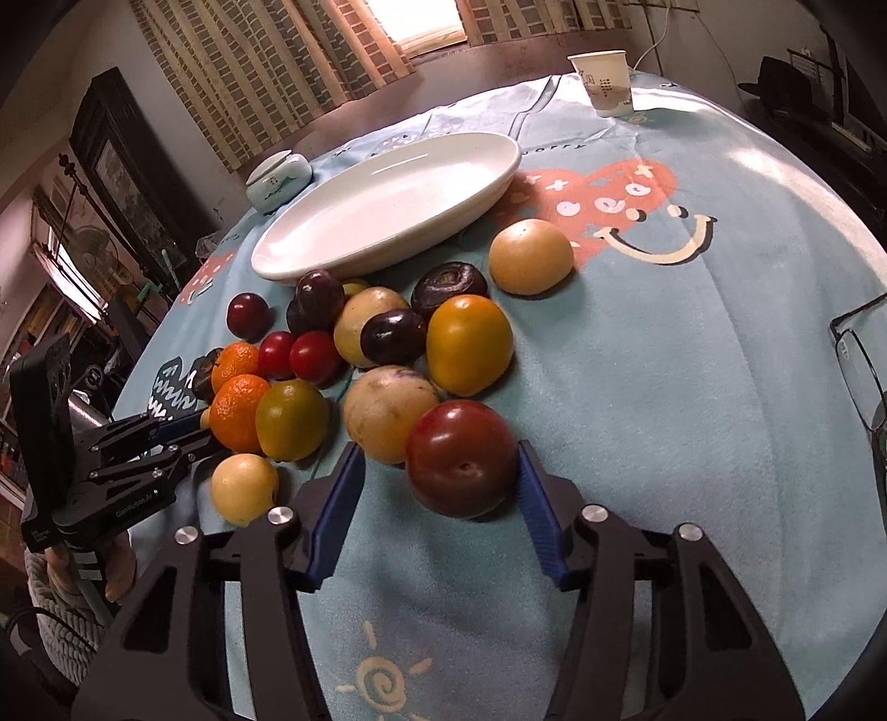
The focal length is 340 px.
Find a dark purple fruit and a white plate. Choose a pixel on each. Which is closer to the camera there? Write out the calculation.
Dark purple fruit: at (444, 281), depth ≈ 17.7 cm
White plate: at (402, 201), depth ≈ 29.9 cm
Compare the depths: 17.7 < 29.9
Answer: dark purple fruit
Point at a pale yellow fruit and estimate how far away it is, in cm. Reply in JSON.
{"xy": [244, 484], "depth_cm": 13.5}
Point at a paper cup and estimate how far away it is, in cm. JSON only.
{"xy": [602, 91], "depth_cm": 26.3}
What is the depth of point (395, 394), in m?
0.128
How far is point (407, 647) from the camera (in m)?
0.092
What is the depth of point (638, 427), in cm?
11.0
